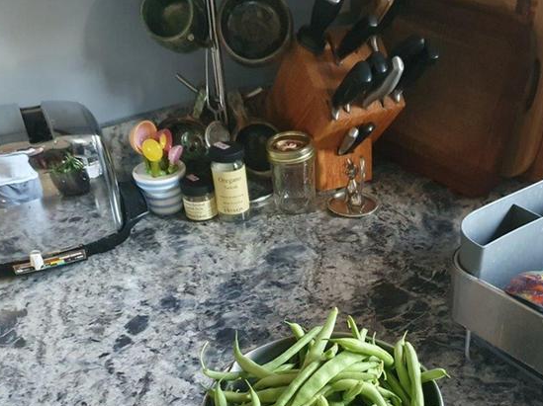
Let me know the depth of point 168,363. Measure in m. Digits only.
1.08
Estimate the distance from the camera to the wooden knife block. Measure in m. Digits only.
1.29
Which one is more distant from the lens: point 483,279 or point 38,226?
point 38,226
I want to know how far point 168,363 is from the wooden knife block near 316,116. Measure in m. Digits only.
0.38
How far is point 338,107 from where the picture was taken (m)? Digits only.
1.25
